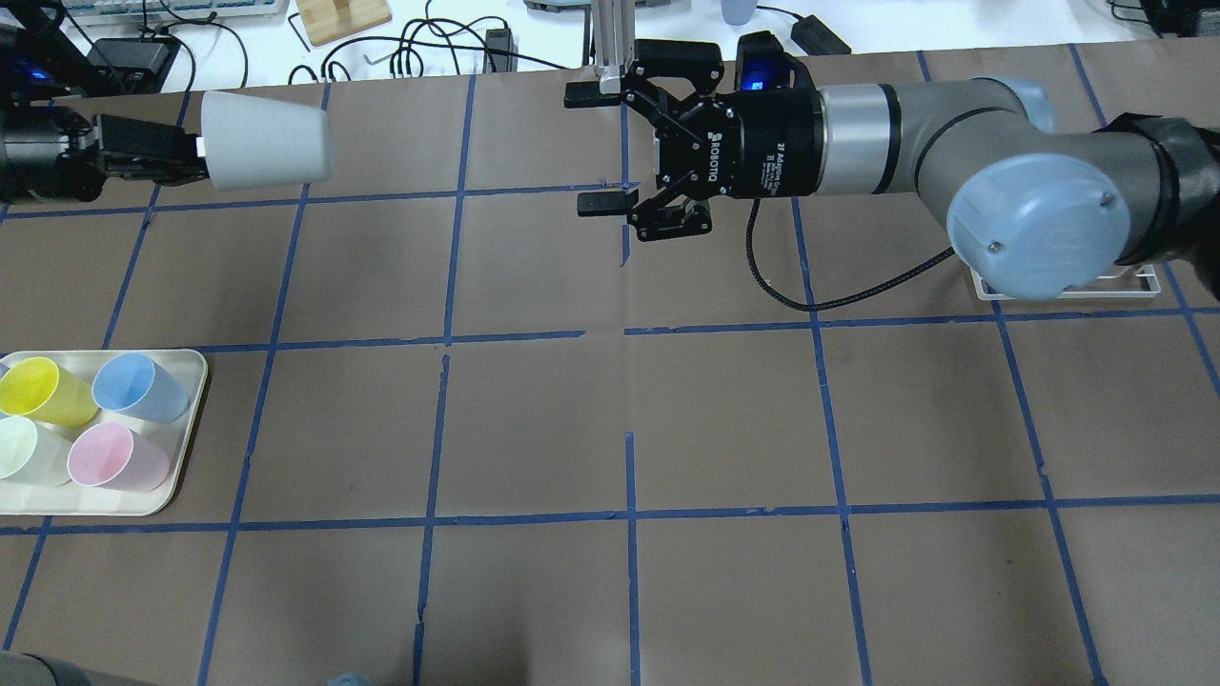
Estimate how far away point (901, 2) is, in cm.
121.2
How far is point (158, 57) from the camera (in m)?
1.232
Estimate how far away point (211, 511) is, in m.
0.815
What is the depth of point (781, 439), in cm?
81.5
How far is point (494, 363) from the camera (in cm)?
87.4
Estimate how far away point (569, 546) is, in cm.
77.6
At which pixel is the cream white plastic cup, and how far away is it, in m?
(35, 452), 0.777 m
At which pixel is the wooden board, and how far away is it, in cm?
(324, 21), 126.4 cm
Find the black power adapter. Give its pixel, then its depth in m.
(816, 38), 1.156 m
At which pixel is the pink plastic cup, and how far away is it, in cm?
(105, 453), 80.9 cm
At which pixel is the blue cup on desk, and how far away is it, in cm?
(736, 12), 118.4 cm
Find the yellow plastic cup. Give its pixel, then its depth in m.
(34, 387), 0.843 m
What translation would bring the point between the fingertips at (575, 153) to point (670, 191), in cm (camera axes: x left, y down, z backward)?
-7.0, 2.7, -0.4
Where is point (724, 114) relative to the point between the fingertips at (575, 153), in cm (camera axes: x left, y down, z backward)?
-10.3, -1.6, 3.8
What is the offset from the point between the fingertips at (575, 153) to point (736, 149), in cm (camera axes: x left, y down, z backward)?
-11.1, 0.8, 4.1
